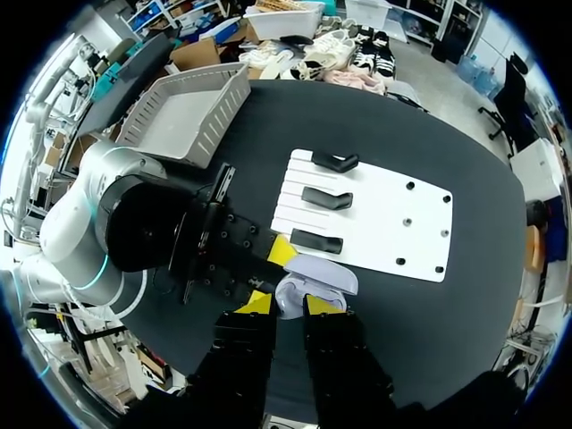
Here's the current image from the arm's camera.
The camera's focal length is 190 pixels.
Report the depth value at pixel <155, 129>.
38.2 cm
How much further away from here is pixel <206, 94> than pixel <289, 226>?
9.0 cm
Pick the farther one: pixel <292, 265> or pixel <400, 177>.
pixel <400, 177>
How far would I have to move to get from pixel <155, 129> to pixel <292, 265> in a straight line?
55.6 cm
Can you tell if pixel <351, 172> is more than 20 cm away from the camera? Return a boolean.
true
Quick one: depth of pixel <310, 209>?
27.7 cm
Please estimate how far pixel <289, 226> lies from pixel <400, 177>.
19.9 cm
How far apart, point to point, are pixel <310, 209> and pixel <206, 94>?
41.0 cm
